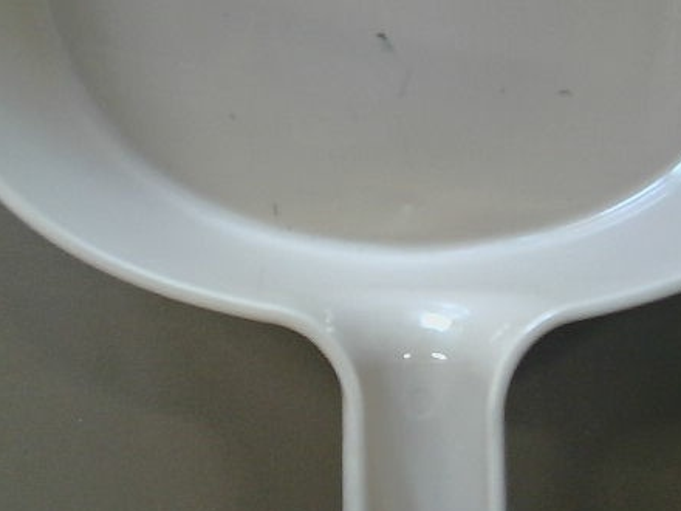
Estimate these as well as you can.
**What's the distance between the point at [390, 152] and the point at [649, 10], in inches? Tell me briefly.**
It's about 3.1 inches.

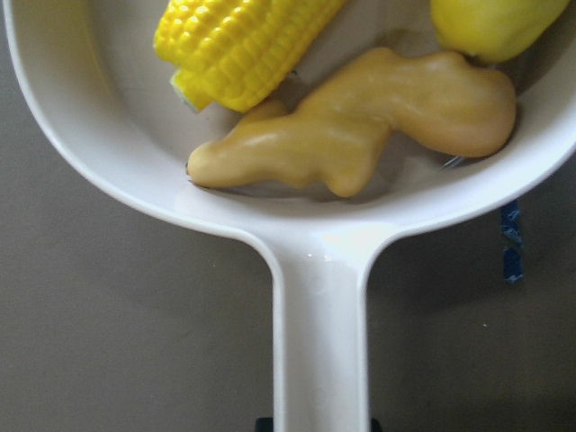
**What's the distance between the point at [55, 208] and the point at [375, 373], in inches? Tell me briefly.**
It's about 7.0 inches.

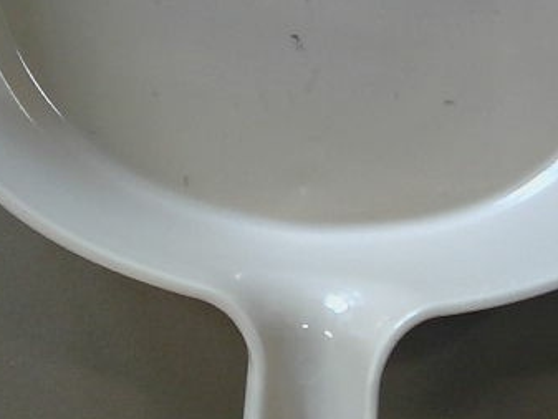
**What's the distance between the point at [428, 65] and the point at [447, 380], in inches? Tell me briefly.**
It's about 3.9 inches.

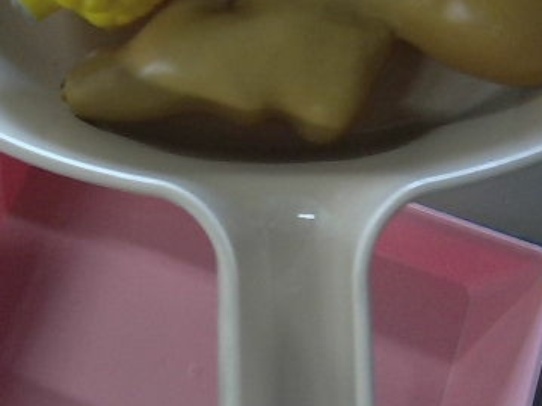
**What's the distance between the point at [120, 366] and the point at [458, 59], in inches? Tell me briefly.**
It's about 13.0 inches.

